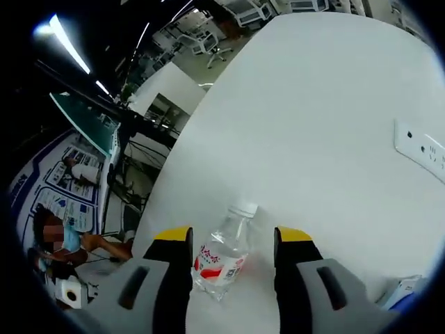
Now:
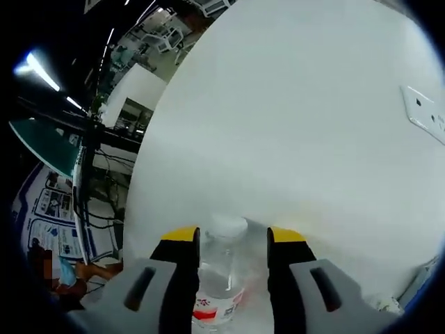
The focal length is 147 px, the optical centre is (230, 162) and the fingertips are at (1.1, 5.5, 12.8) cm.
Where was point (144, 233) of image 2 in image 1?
[163, 215]
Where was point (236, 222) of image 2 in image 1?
[250, 204]
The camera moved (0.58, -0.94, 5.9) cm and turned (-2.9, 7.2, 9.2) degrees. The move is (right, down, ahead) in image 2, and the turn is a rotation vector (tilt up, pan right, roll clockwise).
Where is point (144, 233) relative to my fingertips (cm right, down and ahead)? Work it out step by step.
Same point in image 1: (163, 215)
Lens distortion: too large to triangulate
Estimated depth ≈ 22.9 cm
Right of the camera ≈ -17.0 cm
Down from the camera ≈ 14.1 cm
Offset = (right, down, depth) - fingertips = (-17.0, 14.1, 22.9) - (1.1, 5.5, 12.8) = (-18.1, 8.6, 10.1) cm
Between the fingers? no
